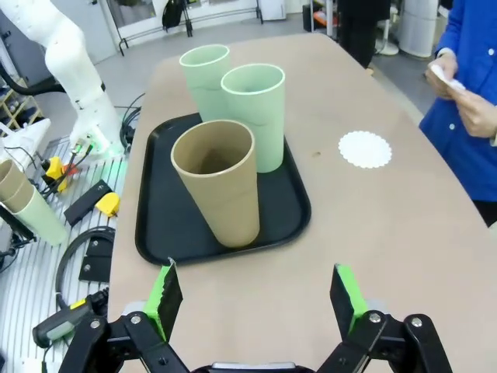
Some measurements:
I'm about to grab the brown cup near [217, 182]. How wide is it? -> approx. 2.9 in
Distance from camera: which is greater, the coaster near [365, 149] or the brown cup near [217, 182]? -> the coaster
